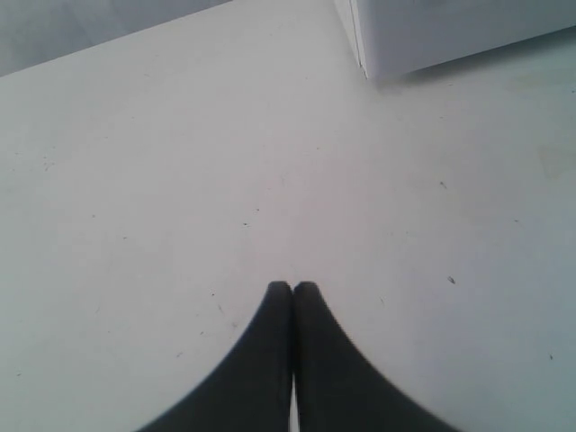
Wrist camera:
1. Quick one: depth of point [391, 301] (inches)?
about 10.5 inches
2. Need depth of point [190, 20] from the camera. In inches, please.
about 27.0 inches
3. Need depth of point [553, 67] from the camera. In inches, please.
about 15.6 inches
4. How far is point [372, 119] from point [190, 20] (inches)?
about 16.0 inches
